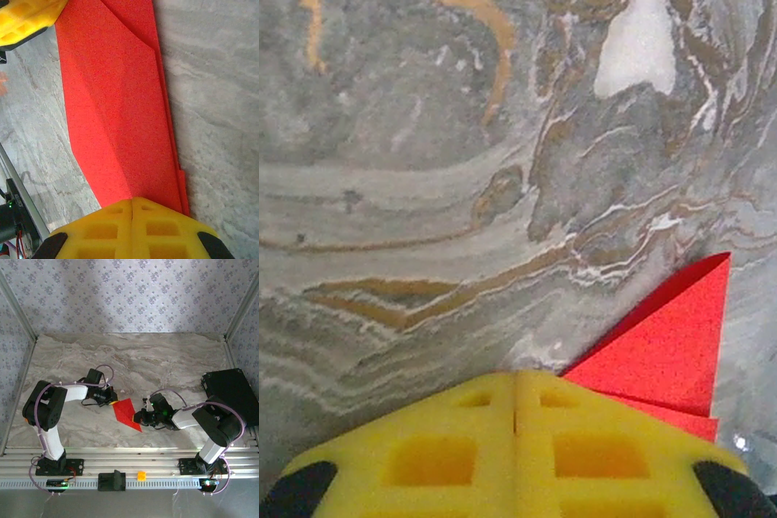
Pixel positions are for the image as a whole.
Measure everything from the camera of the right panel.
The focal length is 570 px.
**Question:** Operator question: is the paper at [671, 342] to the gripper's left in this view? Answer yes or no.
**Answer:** No

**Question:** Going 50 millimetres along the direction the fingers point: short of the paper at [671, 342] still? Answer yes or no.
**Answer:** No

